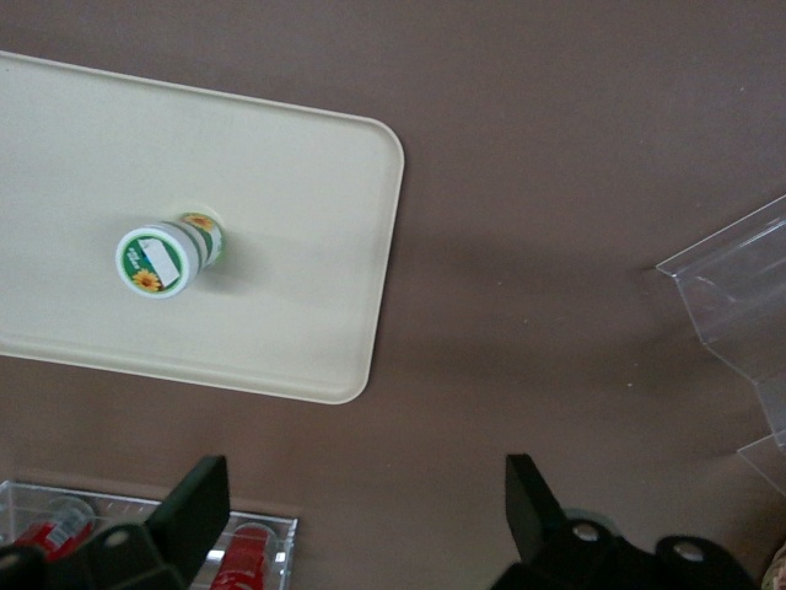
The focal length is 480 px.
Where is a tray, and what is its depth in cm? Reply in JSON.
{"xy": [307, 161], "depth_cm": 40.3}
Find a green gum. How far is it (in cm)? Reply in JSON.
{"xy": [165, 255], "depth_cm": 34.2}
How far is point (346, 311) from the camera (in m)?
0.446
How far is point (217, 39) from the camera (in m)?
0.374
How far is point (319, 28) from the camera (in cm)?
37.2
